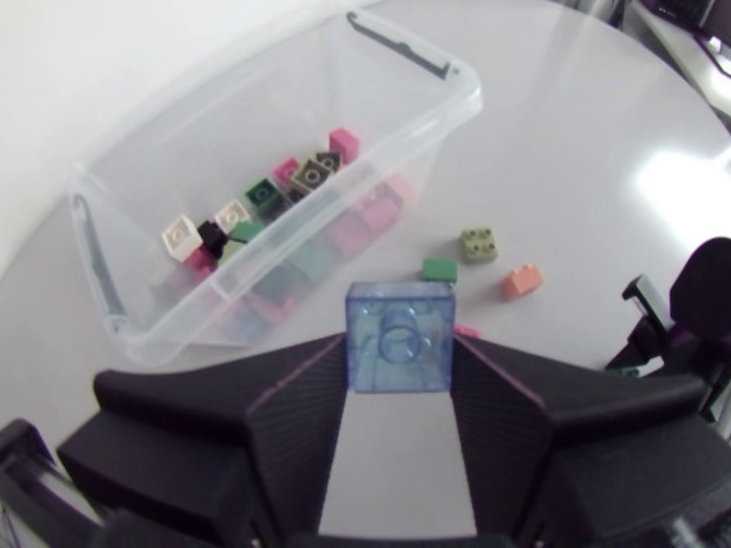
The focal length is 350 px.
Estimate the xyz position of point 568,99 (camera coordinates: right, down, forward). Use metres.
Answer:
(0.312, -0.269, 0.418)

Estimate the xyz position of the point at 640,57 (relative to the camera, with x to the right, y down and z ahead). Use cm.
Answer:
(61.8, -48.8, 47.8)

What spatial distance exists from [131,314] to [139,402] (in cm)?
17.6

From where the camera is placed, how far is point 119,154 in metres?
0.216

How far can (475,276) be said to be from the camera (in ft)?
1.096

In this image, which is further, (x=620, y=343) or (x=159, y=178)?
(x=620, y=343)

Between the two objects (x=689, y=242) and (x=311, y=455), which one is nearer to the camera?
(x=311, y=455)

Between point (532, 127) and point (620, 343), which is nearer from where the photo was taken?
point (620, 343)

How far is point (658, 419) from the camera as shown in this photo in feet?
0.117

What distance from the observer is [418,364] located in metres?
0.093

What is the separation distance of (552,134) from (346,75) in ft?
0.951

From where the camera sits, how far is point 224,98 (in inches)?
10.04

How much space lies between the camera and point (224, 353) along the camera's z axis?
320 mm

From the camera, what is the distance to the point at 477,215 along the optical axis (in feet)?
1.168

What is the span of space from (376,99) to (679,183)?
48.8cm

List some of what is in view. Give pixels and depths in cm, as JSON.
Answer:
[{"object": "container", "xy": [428, 69], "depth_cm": 22.8}, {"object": "translucent blue brick", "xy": [401, 338], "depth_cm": 9.3}]

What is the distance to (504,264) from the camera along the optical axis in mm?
336

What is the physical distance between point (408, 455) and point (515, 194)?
30.3cm
